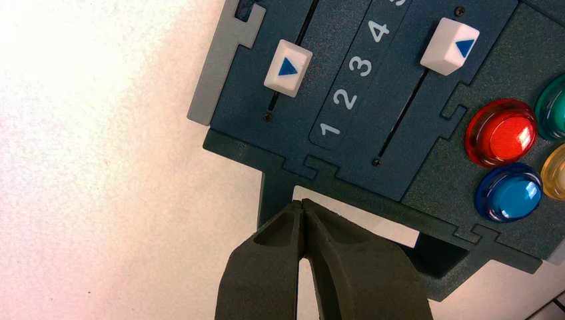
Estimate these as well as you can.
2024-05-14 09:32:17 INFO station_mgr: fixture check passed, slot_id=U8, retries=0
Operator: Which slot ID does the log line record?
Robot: U8
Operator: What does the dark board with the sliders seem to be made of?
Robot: It looks like it is made of plastic.
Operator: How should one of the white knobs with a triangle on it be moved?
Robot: Slide it gently along its slot.
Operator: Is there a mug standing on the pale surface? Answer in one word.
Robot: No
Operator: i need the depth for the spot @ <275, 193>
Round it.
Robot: About 0.14 m.
